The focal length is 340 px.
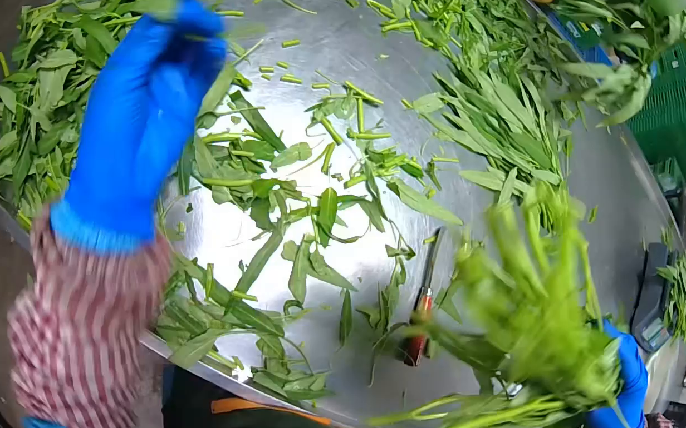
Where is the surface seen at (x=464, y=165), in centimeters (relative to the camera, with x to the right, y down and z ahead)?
(22.5, -9.2, 60.2)

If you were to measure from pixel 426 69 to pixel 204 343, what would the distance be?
0.591 meters

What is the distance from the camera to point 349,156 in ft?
1.700

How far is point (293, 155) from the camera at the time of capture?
0.482 metres

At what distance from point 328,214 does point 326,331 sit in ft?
0.562

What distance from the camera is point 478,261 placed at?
0.210 m

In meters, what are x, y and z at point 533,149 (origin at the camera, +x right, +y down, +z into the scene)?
(0.383, -0.135, 0.605)

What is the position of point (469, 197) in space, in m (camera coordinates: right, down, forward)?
(0.229, -0.031, 0.594)

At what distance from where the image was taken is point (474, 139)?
23.71 inches

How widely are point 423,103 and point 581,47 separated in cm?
283.9

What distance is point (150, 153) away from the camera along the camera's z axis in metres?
0.171

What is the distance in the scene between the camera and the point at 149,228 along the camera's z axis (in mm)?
182

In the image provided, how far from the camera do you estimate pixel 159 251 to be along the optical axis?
0.728 feet

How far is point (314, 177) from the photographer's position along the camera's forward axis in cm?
49.6

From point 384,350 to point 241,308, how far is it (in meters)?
0.227

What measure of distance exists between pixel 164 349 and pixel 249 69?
0.418m

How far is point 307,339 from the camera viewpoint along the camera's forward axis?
1.539 ft
